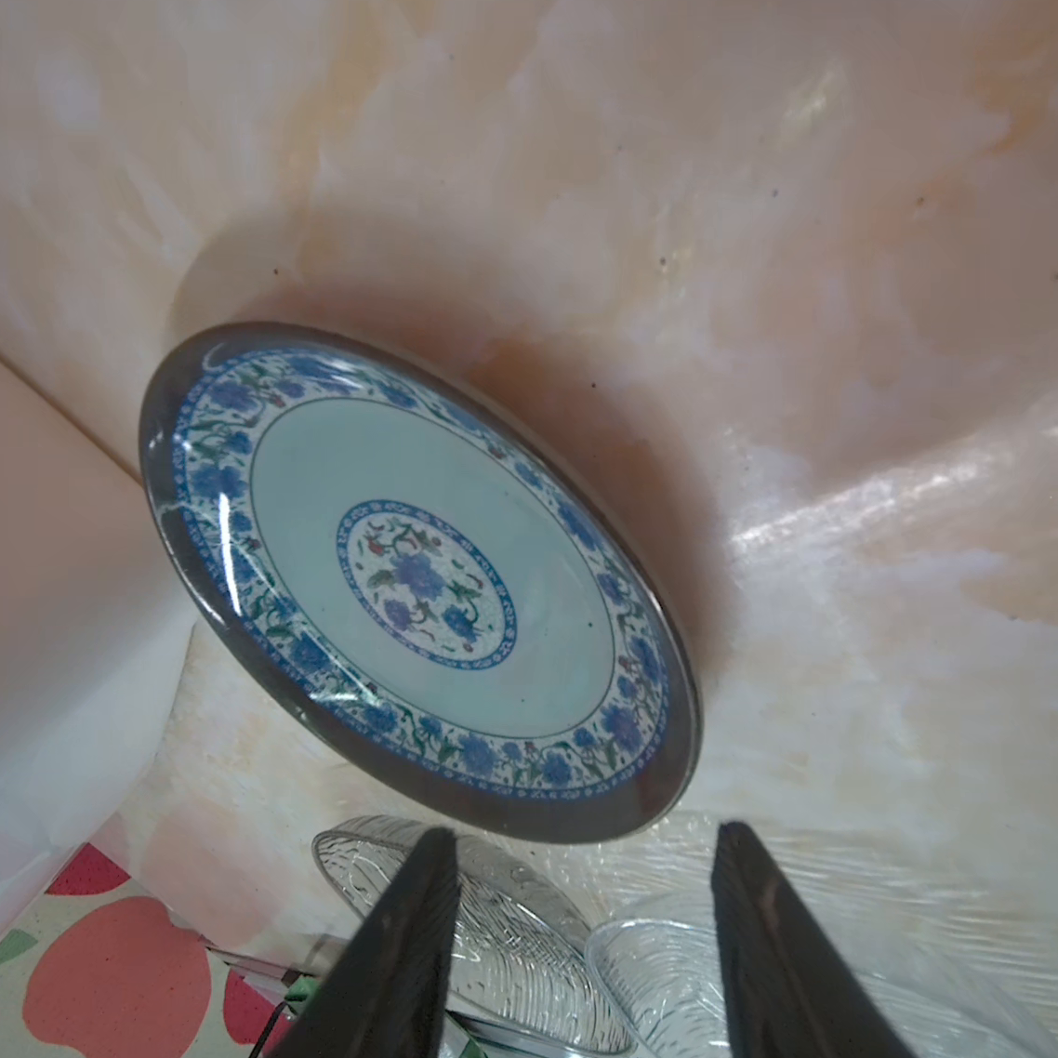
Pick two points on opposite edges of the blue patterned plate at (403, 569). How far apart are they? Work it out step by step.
Real size ≈ 14.7 cm
Edges: (170, 356), (664, 811)
Size in the image = √((664 − 170)² + (811 − 356)²) = 672 px
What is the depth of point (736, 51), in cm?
8.0
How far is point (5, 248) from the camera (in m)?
0.16
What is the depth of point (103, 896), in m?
0.69
